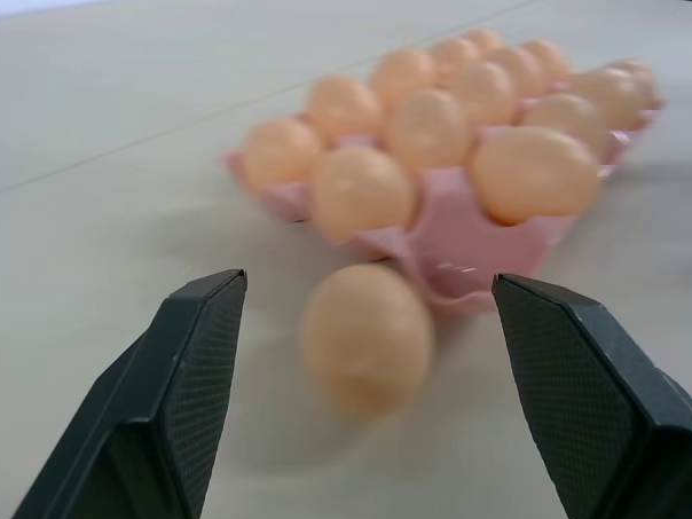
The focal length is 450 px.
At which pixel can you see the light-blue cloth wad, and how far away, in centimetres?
No light-blue cloth wad in view, so I can't say.
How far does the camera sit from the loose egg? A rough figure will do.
12 cm
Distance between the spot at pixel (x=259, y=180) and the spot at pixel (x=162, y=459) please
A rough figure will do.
15 cm
